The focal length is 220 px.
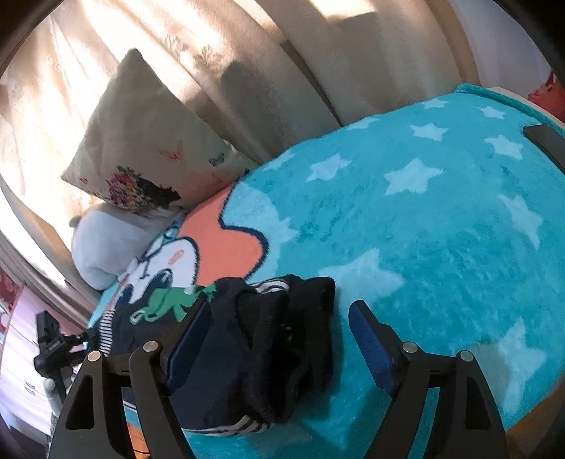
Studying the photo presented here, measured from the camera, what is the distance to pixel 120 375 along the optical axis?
1.91 inches

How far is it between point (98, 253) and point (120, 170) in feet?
0.833

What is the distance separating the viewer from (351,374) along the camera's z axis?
102mm

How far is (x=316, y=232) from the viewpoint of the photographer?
0.644 feet

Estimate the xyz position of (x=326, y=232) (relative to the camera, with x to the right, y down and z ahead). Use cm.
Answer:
(4.1, -0.9, 19.0)

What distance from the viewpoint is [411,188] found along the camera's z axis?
16.4cm

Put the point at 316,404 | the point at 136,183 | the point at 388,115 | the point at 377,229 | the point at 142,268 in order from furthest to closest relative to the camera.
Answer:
1. the point at 142,268
2. the point at 136,183
3. the point at 388,115
4. the point at 377,229
5. the point at 316,404

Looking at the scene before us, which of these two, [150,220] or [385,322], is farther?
[150,220]

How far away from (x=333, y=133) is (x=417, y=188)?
0.201 m

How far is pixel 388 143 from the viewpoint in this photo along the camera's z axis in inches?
8.91

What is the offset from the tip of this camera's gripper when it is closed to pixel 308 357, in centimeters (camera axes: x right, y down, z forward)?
(1.4, 2.3, -2.9)

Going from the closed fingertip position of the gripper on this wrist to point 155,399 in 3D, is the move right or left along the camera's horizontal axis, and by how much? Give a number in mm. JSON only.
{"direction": "left", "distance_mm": 35}

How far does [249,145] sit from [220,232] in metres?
0.179

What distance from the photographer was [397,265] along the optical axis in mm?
129

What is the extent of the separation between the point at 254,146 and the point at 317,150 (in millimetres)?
129

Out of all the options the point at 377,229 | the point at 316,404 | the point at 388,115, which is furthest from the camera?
the point at 388,115

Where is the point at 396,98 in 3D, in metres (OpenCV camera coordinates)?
(0.217, -0.267, 0.291)

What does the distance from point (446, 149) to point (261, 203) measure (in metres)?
0.242

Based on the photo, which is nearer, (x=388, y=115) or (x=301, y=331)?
(x=301, y=331)

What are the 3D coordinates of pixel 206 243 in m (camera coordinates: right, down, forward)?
(-0.104, 0.002, 0.298)

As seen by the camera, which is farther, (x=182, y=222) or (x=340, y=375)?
(x=182, y=222)

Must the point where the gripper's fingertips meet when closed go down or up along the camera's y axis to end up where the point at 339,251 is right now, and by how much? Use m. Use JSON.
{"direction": "up", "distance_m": 0.030}

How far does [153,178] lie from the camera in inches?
12.87

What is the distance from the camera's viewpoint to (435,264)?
11.2cm

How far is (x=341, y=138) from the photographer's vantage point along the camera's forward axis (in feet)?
0.948

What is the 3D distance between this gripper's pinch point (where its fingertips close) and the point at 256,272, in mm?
83

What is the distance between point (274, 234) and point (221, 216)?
0.129m
